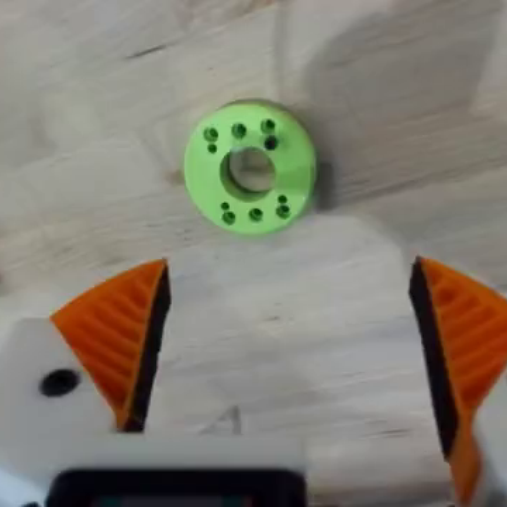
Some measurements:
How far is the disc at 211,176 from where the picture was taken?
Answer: About 34.4 centimeters.
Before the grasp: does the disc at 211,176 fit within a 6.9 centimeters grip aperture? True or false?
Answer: False.
